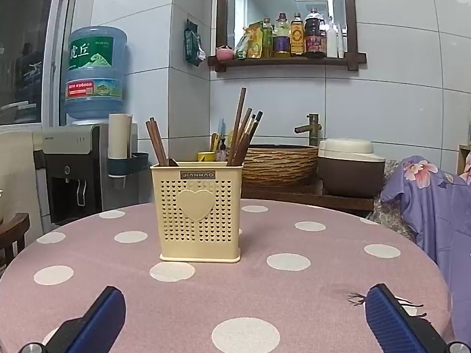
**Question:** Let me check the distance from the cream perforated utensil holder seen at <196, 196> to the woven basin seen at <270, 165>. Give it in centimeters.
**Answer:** Roughly 63.7cm

